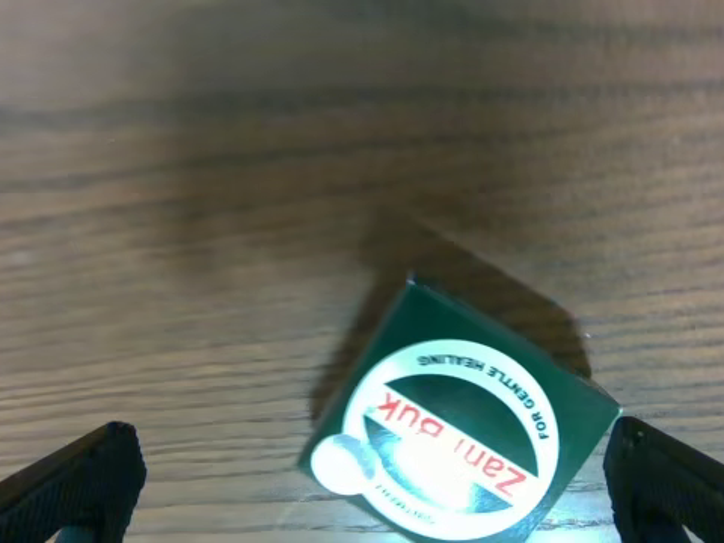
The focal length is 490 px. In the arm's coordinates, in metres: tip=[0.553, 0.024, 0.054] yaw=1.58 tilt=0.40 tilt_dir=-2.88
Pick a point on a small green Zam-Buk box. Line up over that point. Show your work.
Small green Zam-Buk box: pixel (462, 423)
Spot straight below the gripper: (372, 387)
Offset right in the image: about 0.024 m
Offset up in the image: about -0.008 m
Image right, in the arm's axes = (cos(yaw), sin(yaw)) = (cos(1.58), sin(1.58)) = (-0.009, 1.000)
Image up, in the arm's axes = (-sin(yaw), cos(yaw)) = (-1.000, -0.009)
Move = offset right * image right + offset up * image up = 0.024 * (-0.009, 1.000) + (-0.008) * (-1.000, -0.009) = (0.008, 0.024) m
New position = tip + move = (0.553, 0.024) + (0.008, 0.024) = (0.561, 0.048) m
Distance to move = sqrt(0.008^2 + 0.024^2) = 0.025 m
Already lined up (within 0.02 m)? 0.025 >= 0.02, so no
